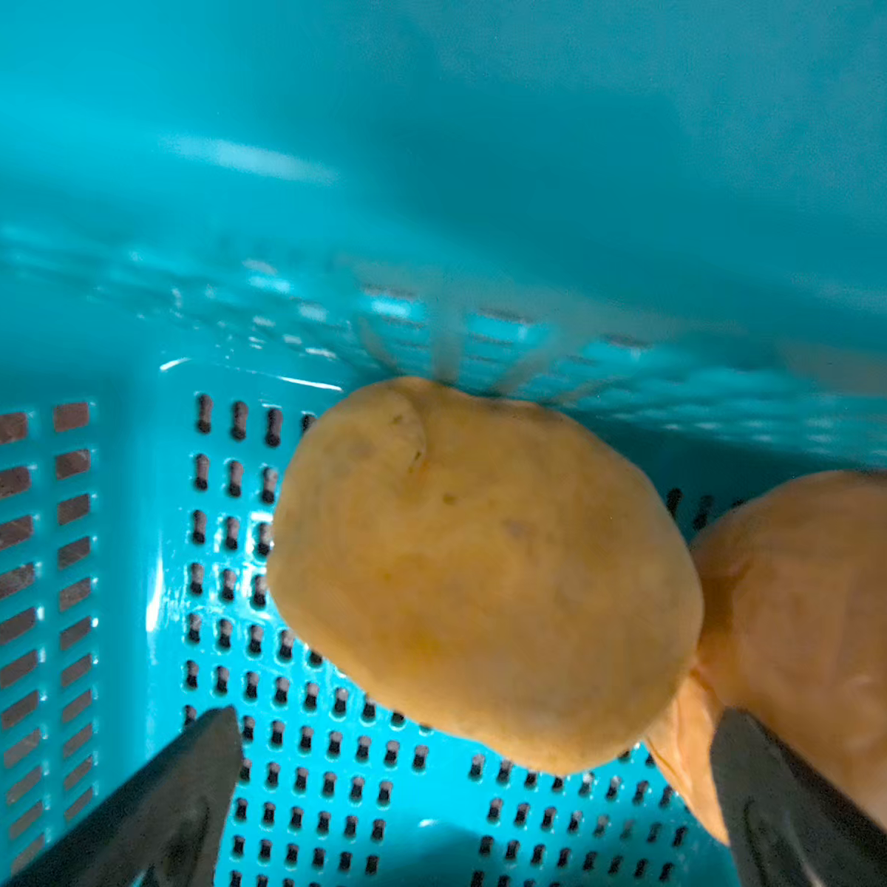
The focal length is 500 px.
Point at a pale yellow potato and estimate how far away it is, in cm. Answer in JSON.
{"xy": [481, 568], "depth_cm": 8.2}
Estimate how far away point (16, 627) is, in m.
0.112
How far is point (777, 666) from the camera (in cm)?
9.1
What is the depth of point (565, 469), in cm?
8.8
